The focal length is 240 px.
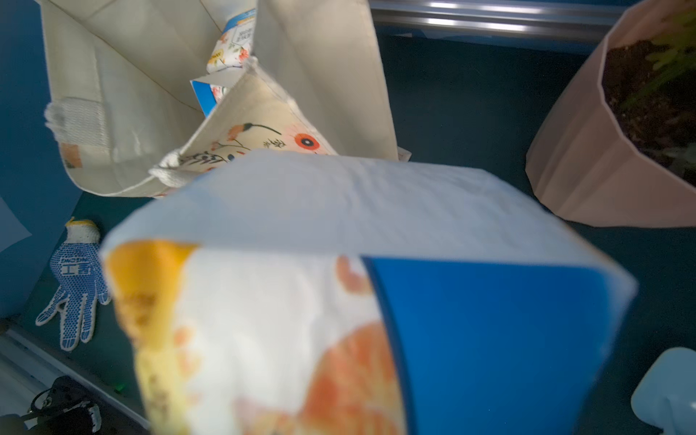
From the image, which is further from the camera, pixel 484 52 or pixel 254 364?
pixel 484 52

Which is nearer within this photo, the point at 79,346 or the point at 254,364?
the point at 254,364

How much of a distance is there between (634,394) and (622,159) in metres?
0.286

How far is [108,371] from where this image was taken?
42.2cm

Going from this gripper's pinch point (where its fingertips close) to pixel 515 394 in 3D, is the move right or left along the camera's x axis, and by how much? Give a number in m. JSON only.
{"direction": "right", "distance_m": 0.031}

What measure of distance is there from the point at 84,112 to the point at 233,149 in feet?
0.462

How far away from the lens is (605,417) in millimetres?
291

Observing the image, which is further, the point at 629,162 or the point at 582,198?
the point at 582,198

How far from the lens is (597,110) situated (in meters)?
0.211

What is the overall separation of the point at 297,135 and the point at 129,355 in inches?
19.56

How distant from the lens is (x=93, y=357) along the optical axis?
434 millimetres

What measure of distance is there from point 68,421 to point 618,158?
0.778 meters

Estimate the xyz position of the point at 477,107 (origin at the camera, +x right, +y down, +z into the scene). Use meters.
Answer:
(0.219, -0.155, 0.413)

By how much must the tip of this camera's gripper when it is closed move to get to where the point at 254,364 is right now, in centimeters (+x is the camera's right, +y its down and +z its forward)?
(-1.7, -2.4, -5.2)

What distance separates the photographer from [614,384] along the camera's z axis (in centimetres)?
29.7

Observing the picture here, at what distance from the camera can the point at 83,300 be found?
453mm

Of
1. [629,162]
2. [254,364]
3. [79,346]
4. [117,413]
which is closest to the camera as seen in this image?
[254,364]

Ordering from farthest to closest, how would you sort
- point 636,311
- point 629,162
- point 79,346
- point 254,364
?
point 79,346
point 636,311
point 629,162
point 254,364

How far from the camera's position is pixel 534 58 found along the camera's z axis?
16.37 inches

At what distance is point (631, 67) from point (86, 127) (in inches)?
21.44

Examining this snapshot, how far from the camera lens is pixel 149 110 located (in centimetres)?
26.6

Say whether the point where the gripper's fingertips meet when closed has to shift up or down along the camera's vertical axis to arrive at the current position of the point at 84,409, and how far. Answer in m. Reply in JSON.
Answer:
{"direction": "down", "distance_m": 0.262}

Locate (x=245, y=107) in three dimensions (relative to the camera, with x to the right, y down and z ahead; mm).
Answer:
(-72, -64, 171)

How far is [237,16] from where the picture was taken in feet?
1.099

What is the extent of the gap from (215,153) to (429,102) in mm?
371

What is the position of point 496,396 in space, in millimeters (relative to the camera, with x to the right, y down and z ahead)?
(38, 45, 62)

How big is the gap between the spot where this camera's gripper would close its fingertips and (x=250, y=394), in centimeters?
6.0
